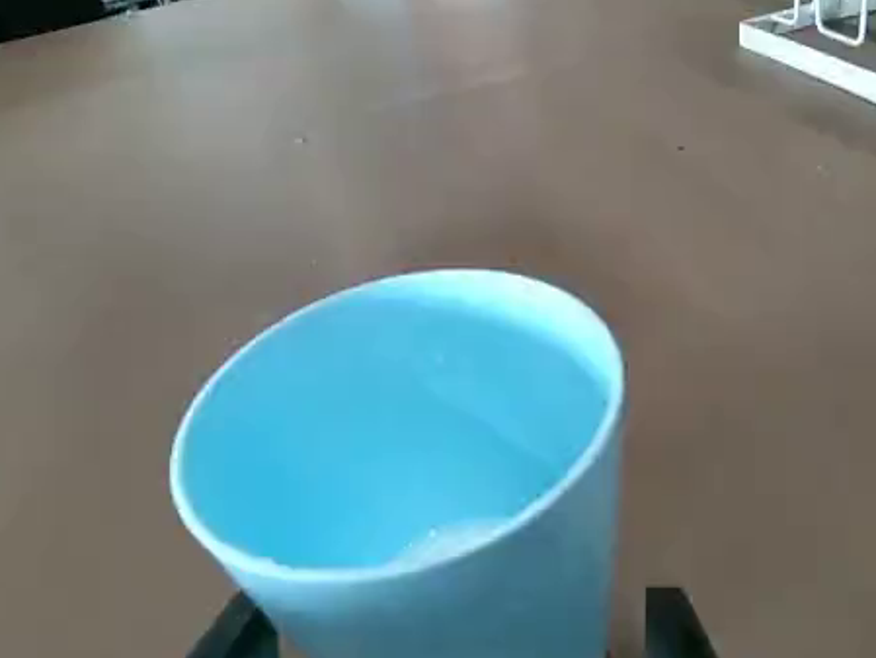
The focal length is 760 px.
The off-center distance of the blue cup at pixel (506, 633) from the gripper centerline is 0.8cm right.
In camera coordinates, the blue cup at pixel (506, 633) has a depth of 11.7cm.
